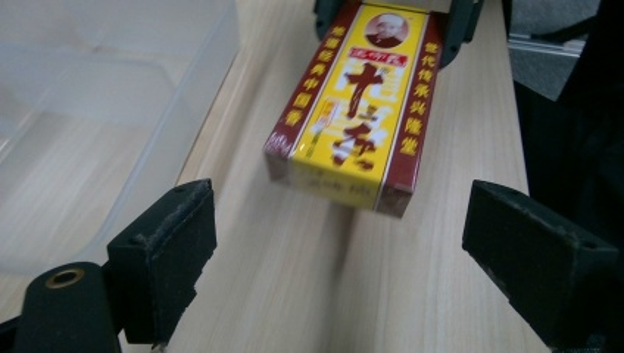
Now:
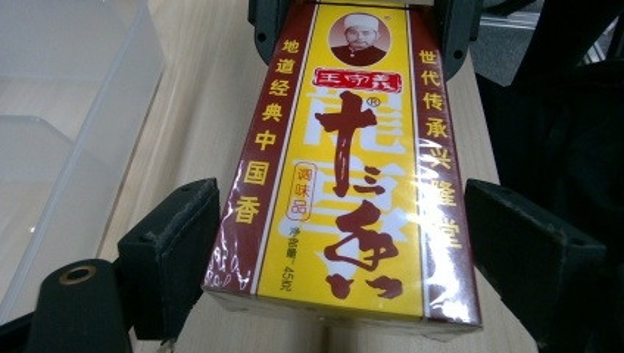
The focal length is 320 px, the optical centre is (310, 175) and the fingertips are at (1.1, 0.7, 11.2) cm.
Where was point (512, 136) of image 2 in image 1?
[548, 141]
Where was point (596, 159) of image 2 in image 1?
out of view
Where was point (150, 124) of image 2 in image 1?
[224, 91]
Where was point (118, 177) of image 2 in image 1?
[196, 128]
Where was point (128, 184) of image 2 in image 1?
[203, 135]
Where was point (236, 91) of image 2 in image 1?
[295, 72]
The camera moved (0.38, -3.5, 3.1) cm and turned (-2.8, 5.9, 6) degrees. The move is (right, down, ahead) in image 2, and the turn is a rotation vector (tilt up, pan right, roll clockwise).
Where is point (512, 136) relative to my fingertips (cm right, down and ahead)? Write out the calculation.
In image 1: (548, 141)
Lens distortion: small
Corrected for the turn = (548, 141) rotated by (2.8, -5.9, -6) degrees = (497, 106)
Parallax in y = 106 - 136 = -30 px
Pixels from centre = 106 - 175 = -69 px
Depth = (focal length * move down - pixels from centre * move ahead) / parallax = (320 * (-3.5) - (-69) * 3.1) / (-30) = (-1120 - (-213.9)) / (-30) = -906.1 / (-30) = 30.2 cm
Right of the camera ≈ 19.3 cm
Down from the camera ≈ -3.8 cm
Offset = (right, down, depth) - fingertips = (19.3, -3.8, 30.2) - (1.1, 0.7, 11.2) = (18.2, -4.5, 19.0) cm
Between the fingers? no
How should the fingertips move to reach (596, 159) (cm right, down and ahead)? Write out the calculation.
In image 1: out of view, so can't triangulate
Estimated depth ≈ 23.9 cm
Right of the camera ≈ 21.7 cm
Down from the camera ≈ -1.2 cm
Offset = (right, down, depth) - fingertips = (21.7, -1.2, 23.9) - (1.1, 0.7, 11.2) = (20.6, -1.9, 12.7) cm
Between the fingers? no
